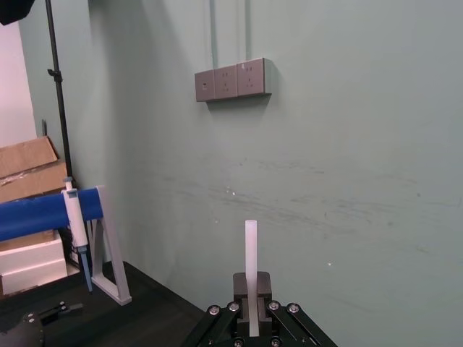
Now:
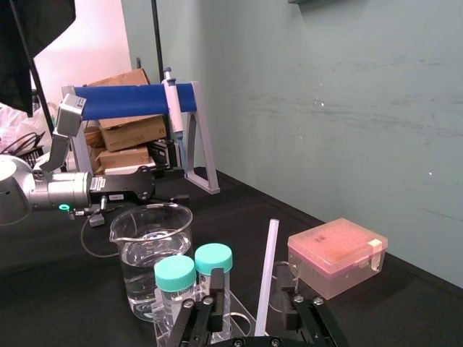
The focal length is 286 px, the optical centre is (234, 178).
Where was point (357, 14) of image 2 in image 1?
[256, 121]
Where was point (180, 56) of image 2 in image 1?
[91, 127]
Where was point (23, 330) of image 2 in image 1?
out of view
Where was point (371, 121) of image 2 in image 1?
[277, 214]
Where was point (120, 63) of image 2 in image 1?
[21, 125]
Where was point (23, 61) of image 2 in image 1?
out of view
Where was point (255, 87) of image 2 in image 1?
[169, 169]
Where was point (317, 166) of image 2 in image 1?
[233, 251]
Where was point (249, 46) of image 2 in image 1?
[163, 130]
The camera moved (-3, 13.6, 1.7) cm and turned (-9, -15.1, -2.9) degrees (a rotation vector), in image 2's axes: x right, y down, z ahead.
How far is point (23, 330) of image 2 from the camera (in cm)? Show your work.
In image 1: out of view, so can't triangulate
Depth by eye ≈ 33.5 cm
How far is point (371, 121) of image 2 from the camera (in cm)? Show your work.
In image 1: (277, 214)
Lens distortion: small
Corrected for the turn = (277, 214) rotated by (9, 15.1, 2.9) degrees = (358, 174)
Shift in y = 174 − 121 = 53 px
Pixels from centre = 174 − 178 = -4 px
Depth = (focal length × move down − pixels from centre × move ahead) / shift = (286 × 13.6 − (-4) × 1.7) / 53 = (3889.6 − (-6.8)) / 53 = 3896.4 / 53 = 73.5 cm
